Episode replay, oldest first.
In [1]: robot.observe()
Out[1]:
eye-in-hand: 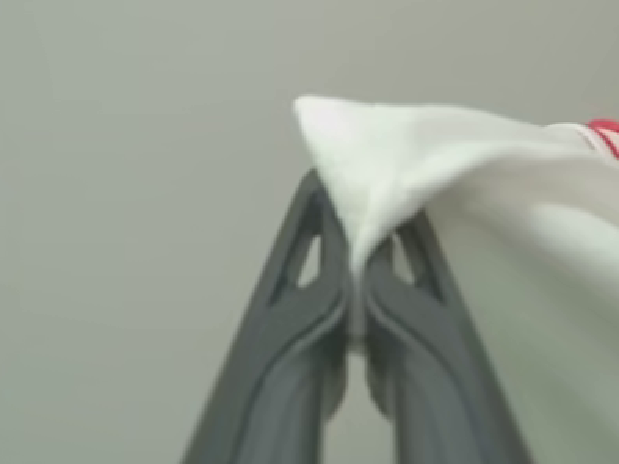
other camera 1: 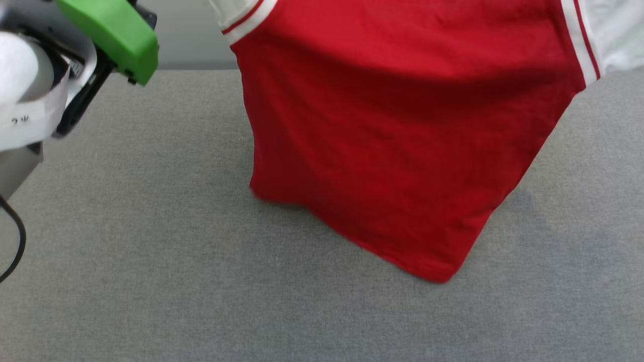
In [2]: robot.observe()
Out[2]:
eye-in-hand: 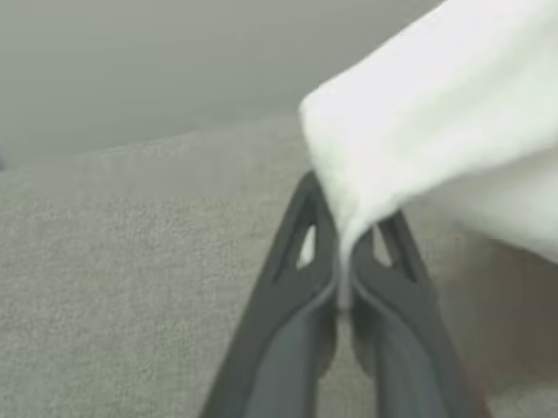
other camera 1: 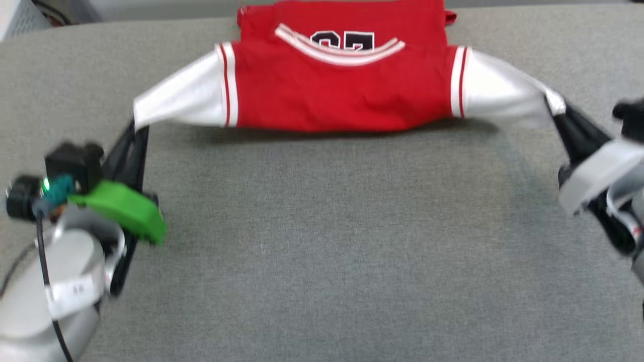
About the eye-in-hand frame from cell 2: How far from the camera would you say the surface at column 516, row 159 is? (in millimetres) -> Approximately 121 mm.
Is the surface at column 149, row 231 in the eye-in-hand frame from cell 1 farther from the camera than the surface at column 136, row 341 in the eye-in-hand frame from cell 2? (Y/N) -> Y.
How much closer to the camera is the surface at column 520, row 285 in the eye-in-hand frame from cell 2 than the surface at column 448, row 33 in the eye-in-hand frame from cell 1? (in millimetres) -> 298 mm.
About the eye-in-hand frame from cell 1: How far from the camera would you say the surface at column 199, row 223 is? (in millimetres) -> Approximately 534 mm.
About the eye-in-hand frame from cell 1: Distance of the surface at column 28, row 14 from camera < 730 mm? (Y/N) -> Y.
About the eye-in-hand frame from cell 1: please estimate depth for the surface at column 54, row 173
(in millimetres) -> Approximately 501 mm.
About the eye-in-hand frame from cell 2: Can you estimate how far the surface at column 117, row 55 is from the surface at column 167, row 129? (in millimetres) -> Approximately 91 mm.
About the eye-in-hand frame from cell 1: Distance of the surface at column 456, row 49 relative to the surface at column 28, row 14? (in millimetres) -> Approximately 288 mm.
